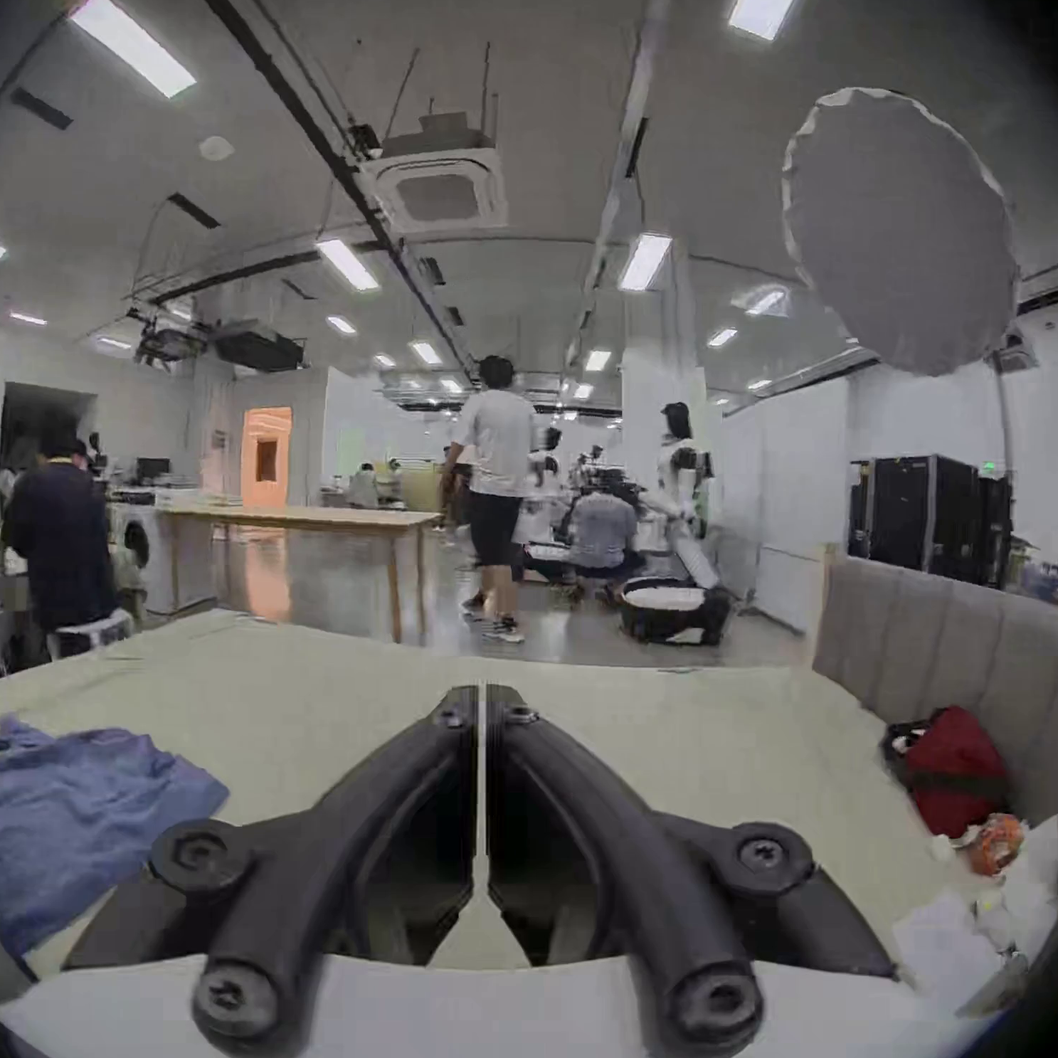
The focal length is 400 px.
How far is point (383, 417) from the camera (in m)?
8.172
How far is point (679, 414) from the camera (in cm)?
236.1
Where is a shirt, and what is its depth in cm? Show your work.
Position in the image: (498, 426)
Edge pixels: (483, 494), (508, 391)
Size in the image = sqrt((508 - 483)**2 + (494 - 391)**2) = 106 px
Physical size ~ 64.5 cm
Distance = focal length * physical size / size in the image = 400 * 64.5 / 106 = 243.4 cm
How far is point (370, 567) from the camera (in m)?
4.489
